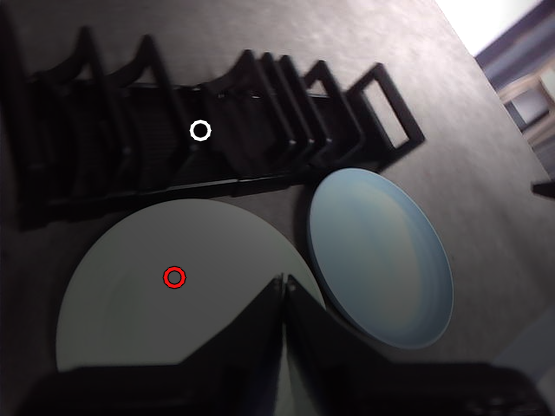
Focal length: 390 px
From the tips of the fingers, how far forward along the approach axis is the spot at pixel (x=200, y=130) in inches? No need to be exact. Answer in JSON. {"result_in": 11}
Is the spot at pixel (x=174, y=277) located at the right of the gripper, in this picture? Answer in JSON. {"result": false}
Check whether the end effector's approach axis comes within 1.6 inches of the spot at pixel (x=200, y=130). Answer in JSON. {"result": false}
